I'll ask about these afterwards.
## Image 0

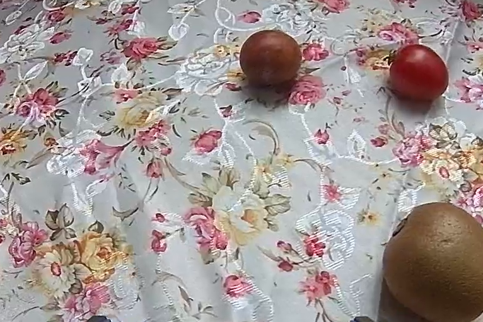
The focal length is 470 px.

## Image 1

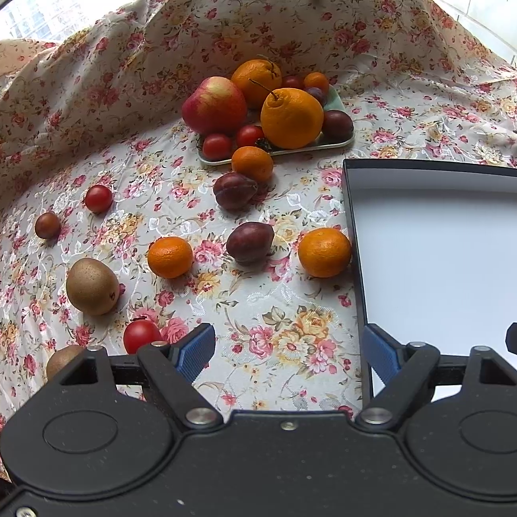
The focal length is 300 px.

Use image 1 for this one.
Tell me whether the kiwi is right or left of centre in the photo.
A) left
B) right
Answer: A) left
